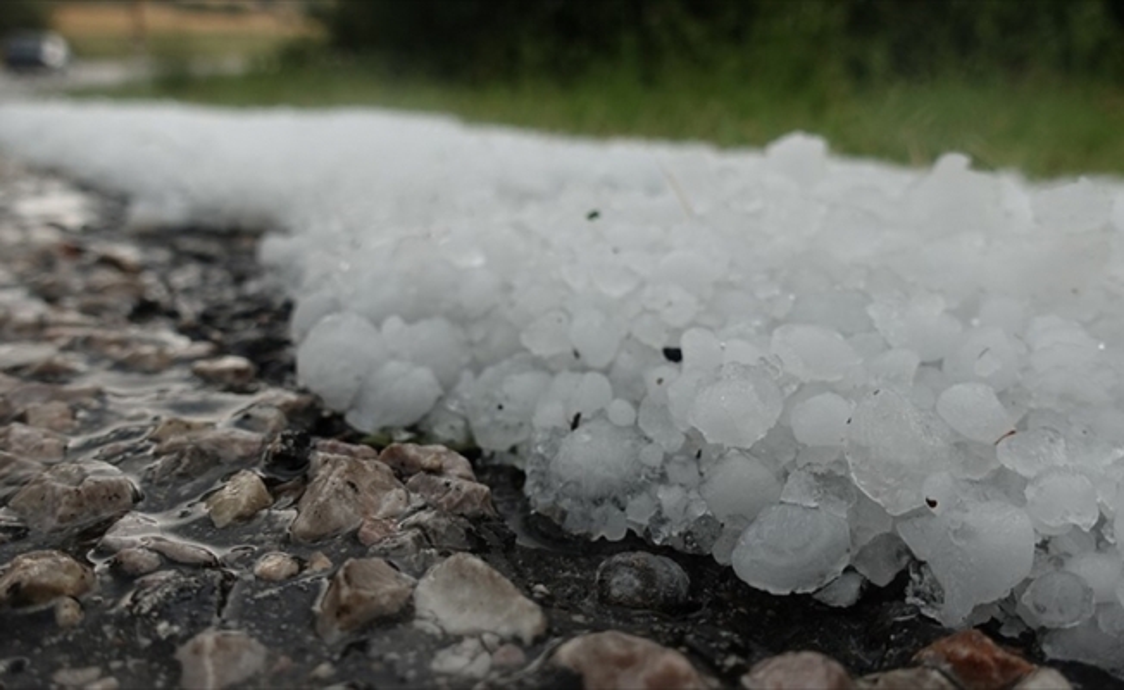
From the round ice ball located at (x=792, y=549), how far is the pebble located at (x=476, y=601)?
Close to 33mm.
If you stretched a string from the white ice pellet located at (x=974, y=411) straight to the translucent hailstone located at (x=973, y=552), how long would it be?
Roughly 17mm in a straight line.
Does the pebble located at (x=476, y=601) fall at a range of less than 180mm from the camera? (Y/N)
Y
